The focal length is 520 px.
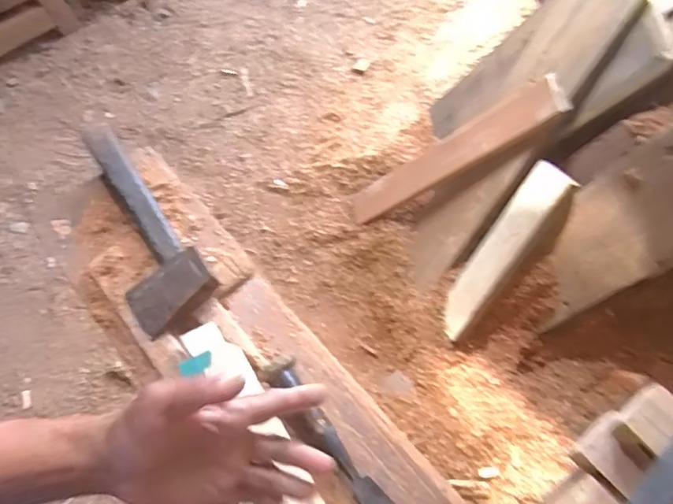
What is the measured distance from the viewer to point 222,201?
151.8 centimetres

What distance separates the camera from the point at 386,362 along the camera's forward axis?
126.6cm

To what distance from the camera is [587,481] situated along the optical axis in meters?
0.52

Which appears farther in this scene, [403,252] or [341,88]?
[341,88]

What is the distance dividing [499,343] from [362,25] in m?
1.19

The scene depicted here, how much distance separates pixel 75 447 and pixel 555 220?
3.075 feet

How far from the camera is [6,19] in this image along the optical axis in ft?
5.55

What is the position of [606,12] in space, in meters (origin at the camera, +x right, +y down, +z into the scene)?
(0.537, -0.478, 1.034)

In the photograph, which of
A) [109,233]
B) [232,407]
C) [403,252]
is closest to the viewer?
[232,407]

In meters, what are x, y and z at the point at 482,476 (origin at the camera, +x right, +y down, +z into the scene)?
(0.304, 0.466, 1.080)

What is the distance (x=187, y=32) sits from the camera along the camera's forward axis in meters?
1.82

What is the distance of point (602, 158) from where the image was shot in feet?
3.31

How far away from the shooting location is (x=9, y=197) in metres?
1.55

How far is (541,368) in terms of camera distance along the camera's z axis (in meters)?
1.16

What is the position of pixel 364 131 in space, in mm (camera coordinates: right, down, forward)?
(85, -366, 1580)

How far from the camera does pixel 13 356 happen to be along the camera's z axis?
1.37 m

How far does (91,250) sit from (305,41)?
130.1cm

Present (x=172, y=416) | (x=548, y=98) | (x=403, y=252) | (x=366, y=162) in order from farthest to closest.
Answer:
(x=366, y=162) > (x=403, y=252) > (x=548, y=98) > (x=172, y=416)

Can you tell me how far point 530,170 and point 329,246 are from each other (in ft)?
1.86

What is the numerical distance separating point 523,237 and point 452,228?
0.20 metres

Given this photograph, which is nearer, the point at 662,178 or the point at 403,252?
the point at 662,178

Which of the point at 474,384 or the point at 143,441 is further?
the point at 474,384

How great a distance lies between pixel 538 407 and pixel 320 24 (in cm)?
141.9
